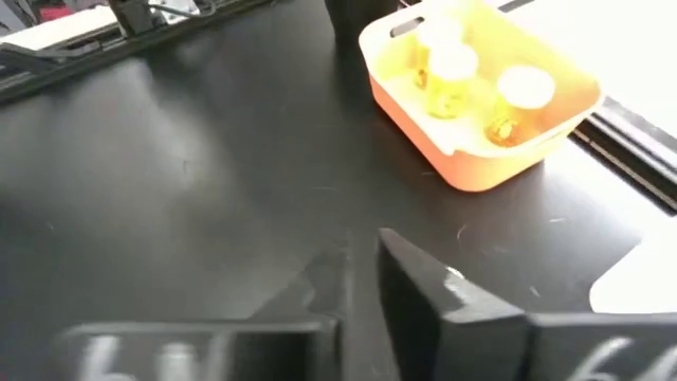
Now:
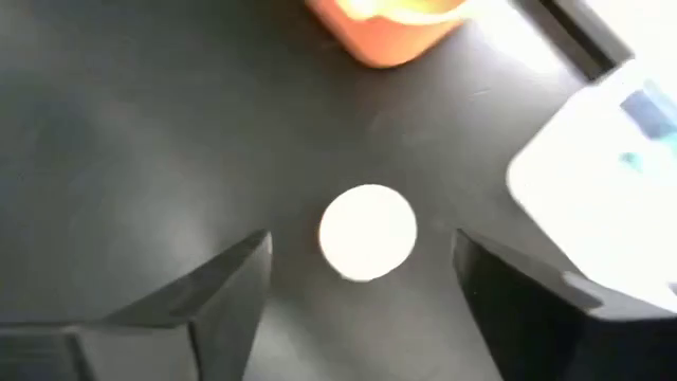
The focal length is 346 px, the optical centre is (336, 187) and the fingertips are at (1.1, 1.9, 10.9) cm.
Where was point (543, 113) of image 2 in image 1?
[621, 246]
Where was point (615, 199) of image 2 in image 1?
out of view
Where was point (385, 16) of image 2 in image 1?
[463, 150]
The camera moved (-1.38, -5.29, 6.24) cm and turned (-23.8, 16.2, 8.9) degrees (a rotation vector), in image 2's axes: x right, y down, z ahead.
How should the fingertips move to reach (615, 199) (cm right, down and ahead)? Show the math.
In image 1: out of view, so can't triangulate
Depth ≈ 24.8 cm
Right of the camera ≈ 20.3 cm
Down from the camera ≈ 0.9 cm
From the fingertips = (right, down, depth) − fingertips = (20.3, 0.9, 24.8) − (1.1, 1.9, 10.9) = (19.2, -1.0, 13.9) cm
If I closed now, would that point be between the fingertips? no
